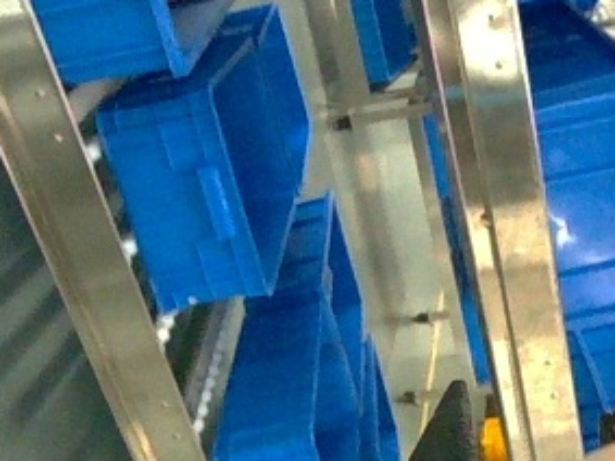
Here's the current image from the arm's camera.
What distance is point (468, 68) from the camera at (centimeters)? ~93.7 cm
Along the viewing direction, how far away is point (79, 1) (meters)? ~1.023 m
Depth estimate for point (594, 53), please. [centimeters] ~106.4 cm
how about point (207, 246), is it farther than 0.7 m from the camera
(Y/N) Y
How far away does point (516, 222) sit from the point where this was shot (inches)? ~39.8 in
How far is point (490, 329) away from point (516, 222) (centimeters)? ~14.2 cm
